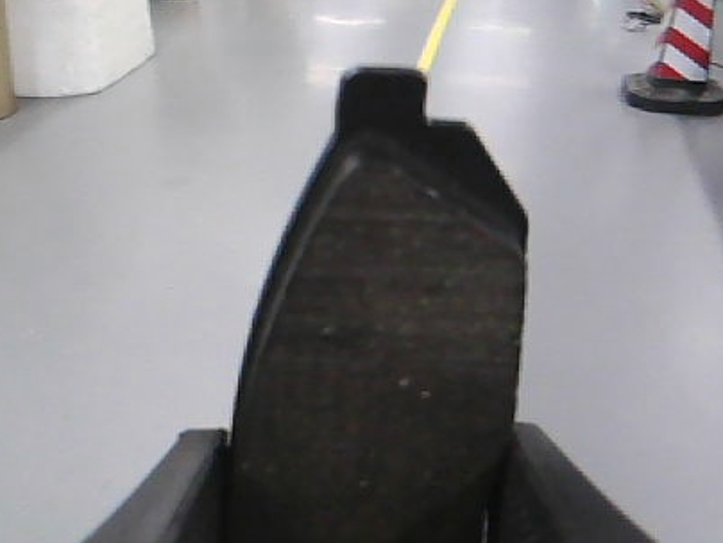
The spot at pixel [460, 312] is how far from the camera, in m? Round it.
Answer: 0.12 m.
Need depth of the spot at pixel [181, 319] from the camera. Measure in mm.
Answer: 2035 mm.
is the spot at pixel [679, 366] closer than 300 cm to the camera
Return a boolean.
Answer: True
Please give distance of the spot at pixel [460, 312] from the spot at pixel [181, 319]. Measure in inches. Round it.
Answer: 78 in.
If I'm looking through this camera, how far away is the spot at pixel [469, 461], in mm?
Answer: 118 mm.
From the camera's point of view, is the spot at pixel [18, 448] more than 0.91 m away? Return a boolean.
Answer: True
